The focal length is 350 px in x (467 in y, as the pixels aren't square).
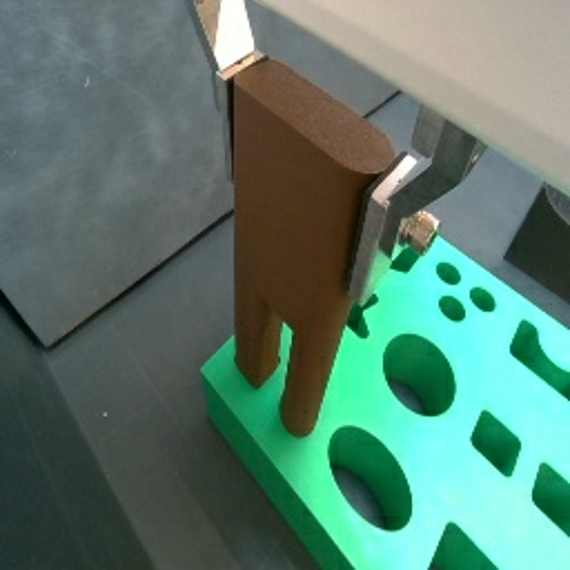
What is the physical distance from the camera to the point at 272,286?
167 millimetres

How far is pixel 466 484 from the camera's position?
214 mm

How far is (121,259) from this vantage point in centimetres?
32.9

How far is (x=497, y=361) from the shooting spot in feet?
0.864

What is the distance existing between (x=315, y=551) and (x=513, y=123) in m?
0.220

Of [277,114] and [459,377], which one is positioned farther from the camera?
[459,377]

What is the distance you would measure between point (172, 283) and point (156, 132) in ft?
0.381

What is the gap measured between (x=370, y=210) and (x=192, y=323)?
24.6 cm

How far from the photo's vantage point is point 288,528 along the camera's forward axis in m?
0.239

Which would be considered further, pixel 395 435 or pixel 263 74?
pixel 395 435

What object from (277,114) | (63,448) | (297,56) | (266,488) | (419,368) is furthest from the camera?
(297,56)

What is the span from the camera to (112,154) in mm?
326

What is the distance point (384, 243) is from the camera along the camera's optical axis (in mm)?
112

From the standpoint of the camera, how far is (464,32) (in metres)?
0.063

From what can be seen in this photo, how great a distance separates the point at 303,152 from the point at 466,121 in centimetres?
5.8

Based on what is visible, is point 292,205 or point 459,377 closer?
point 292,205

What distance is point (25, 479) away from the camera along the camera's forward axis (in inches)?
6.24

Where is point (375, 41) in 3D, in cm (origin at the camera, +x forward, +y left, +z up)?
(7.4, -2.1, 4.0)

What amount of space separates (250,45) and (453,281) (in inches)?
10.25

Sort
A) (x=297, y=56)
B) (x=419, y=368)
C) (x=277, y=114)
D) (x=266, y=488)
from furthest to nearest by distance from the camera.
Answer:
1. (x=297, y=56)
2. (x=419, y=368)
3. (x=266, y=488)
4. (x=277, y=114)

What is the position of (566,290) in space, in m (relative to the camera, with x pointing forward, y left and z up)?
(0.370, -0.309, -0.002)

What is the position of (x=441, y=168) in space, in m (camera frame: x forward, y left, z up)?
(0.092, -0.044, 0.024)

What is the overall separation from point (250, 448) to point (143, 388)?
0.358 ft
